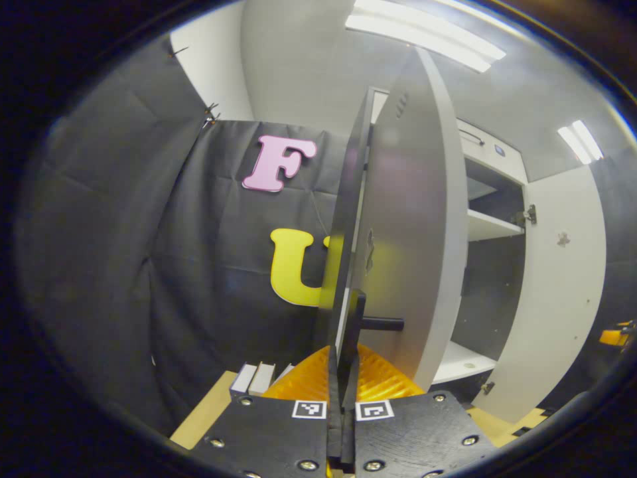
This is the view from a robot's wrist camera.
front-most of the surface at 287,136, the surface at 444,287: the surface at 444,287
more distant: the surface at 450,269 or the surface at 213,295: the surface at 213,295
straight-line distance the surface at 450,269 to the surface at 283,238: 67 centimeters
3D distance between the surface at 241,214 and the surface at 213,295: 36 centimeters
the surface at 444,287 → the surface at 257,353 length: 81 centimeters
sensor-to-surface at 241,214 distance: 76 centimeters
